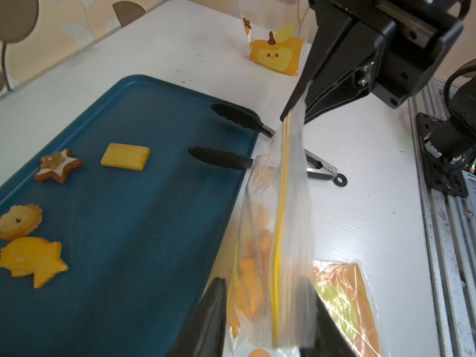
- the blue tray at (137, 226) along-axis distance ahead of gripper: 13.6 centimeters
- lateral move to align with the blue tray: left: 15.2 centimeters
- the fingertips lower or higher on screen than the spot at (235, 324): higher
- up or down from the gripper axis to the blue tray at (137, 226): down
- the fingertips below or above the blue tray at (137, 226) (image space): below
